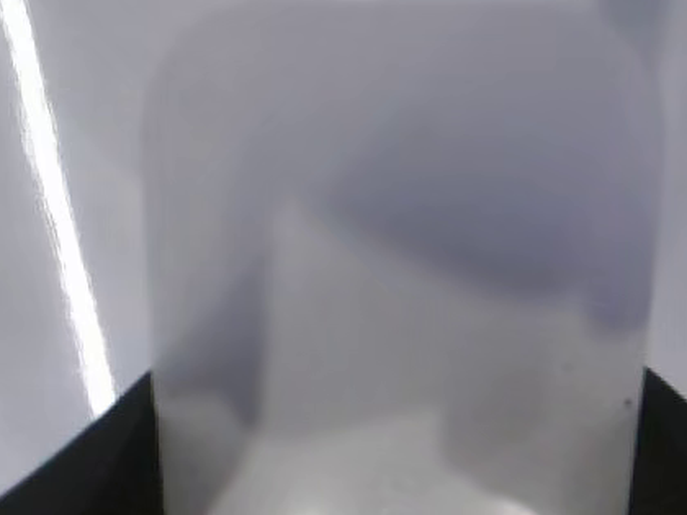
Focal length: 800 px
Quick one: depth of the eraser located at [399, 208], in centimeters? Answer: about 10.1 centimeters
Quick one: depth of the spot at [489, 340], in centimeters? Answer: about 10.5 centimeters
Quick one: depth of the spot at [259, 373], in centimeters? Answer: about 10.6 centimeters
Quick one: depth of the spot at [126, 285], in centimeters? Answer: about 24.7 centimeters
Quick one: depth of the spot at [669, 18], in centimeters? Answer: about 18.4 centimeters
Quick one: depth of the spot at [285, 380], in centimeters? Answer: about 10.6 centimeters
